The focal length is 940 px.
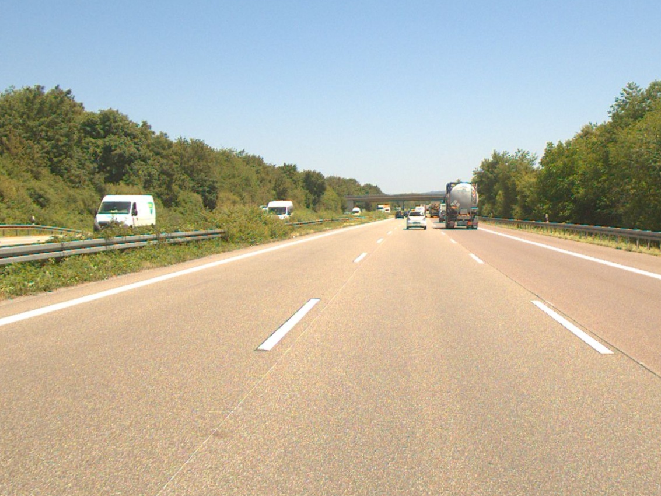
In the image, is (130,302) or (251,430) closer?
(251,430)

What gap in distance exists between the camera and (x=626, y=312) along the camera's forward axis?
1400cm

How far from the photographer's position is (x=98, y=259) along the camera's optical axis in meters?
24.0

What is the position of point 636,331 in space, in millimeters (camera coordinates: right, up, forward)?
(3903, -1027, 11751)

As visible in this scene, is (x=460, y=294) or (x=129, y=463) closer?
(x=129, y=463)

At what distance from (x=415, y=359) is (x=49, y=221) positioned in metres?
72.1

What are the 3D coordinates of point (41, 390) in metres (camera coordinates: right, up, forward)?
(-2.43, -1.14, 8.33)

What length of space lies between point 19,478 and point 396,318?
323 inches

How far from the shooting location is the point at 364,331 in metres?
12.0

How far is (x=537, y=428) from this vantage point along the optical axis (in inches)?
266

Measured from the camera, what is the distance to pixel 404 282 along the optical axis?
2009 cm

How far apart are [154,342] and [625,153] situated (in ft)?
179

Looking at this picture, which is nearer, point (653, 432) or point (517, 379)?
point (653, 432)

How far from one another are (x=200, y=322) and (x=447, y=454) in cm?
745

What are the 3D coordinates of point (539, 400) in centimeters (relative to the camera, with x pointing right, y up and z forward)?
(169, -118, 757)

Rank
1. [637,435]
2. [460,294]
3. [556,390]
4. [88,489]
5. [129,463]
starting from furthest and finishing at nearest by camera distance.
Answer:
1. [460,294]
2. [556,390]
3. [637,435]
4. [129,463]
5. [88,489]

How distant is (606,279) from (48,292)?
11.7 meters

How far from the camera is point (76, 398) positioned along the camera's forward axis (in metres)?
7.93

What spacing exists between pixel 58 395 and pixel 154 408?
1.12 m

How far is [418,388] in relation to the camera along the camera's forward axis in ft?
26.8

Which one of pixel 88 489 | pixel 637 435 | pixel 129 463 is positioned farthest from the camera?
pixel 637 435

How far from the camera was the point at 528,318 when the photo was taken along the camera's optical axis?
13.4m

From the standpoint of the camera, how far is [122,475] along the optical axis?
561 cm
